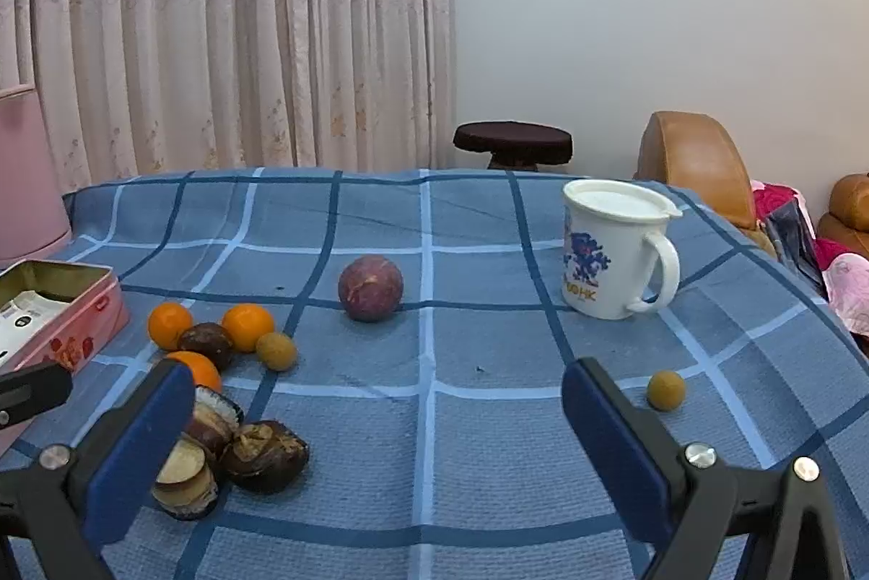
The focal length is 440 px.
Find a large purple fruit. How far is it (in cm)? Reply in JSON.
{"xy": [371, 288], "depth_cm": 32.1}
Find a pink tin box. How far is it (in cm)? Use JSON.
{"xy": [94, 317], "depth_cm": 29.7}
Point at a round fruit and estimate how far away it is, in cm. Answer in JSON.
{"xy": [170, 317], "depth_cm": 30.1}
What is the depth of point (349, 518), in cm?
18.1
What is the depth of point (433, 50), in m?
2.359
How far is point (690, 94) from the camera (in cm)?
187.9
